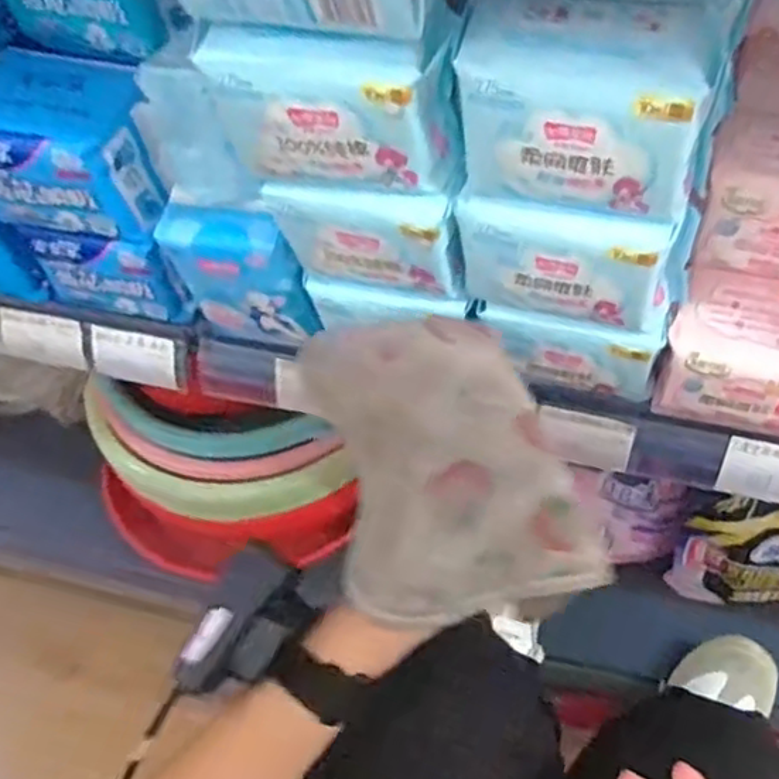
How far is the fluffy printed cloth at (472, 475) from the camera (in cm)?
38.8
